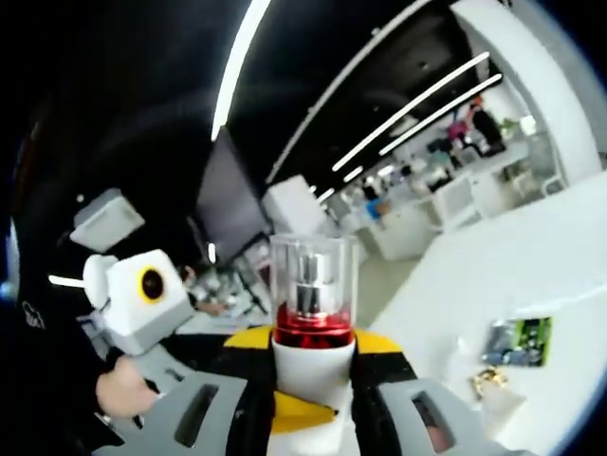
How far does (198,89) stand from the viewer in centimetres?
132.8

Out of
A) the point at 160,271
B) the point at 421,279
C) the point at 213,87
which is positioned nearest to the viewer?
the point at 160,271

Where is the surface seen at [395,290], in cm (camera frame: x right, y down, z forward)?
(95.0, 61.5, 221.2)

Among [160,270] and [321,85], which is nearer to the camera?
[160,270]

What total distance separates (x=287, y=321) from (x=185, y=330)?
4.23 inches

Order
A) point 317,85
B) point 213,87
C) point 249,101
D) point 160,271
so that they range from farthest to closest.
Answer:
point 317,85, point 249,101, point 213,87, point 160,271

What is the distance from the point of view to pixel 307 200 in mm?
4753

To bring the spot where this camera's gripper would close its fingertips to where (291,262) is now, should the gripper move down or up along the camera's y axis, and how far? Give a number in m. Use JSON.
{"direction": "up", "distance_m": 0.045}

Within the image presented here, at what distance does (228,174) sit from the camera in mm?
543

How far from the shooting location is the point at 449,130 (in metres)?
3.185

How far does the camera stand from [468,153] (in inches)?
110.02

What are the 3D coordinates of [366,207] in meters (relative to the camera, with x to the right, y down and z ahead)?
(0.776, -0.474, 3.008)

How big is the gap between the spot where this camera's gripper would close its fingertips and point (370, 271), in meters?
3.361

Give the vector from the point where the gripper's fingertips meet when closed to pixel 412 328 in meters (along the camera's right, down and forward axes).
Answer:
(0.259, 0.197, 0.353)

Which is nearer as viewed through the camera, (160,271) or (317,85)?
(160,271)

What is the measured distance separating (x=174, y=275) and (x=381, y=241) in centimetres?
300.5

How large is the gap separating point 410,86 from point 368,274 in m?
3.761

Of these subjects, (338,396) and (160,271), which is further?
(160,271)

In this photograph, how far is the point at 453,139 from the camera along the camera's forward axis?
3.194 metres

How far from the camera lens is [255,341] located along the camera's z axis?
86 millimetres

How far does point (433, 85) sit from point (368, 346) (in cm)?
491.4

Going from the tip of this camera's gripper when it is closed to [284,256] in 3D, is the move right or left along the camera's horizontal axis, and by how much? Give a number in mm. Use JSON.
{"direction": "left", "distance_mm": 25}

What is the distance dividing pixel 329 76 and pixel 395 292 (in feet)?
9.822

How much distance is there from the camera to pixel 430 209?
7.134 feet

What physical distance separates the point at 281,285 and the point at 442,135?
4.880 m

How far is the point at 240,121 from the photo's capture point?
2.290m

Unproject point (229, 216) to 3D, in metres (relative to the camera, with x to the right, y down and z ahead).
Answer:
(-0.297, -0.076, 0.641)
